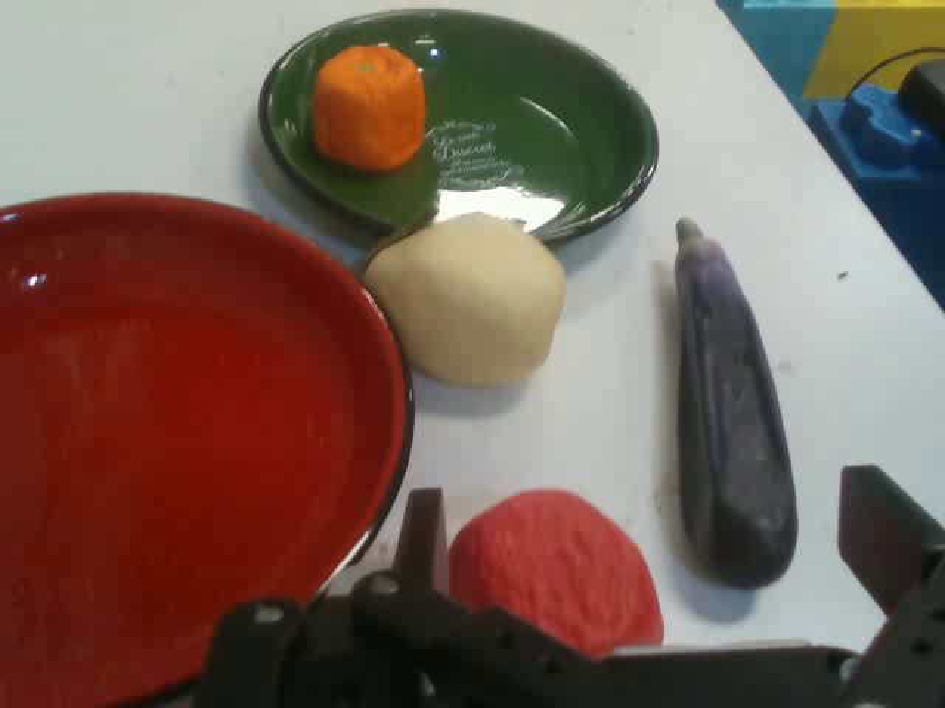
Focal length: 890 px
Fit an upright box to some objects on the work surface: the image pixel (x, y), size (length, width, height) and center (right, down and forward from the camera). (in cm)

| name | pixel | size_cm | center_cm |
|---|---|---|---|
| purple eggplant | [739, 494] | [19.0, 3.8, 3.8] | [11.0, 1.7, 40.3] |
| beige toy potato | [471, 300] | [7.6, 6.7, 6.3] | [-0.2, -1.5, 39.6] |

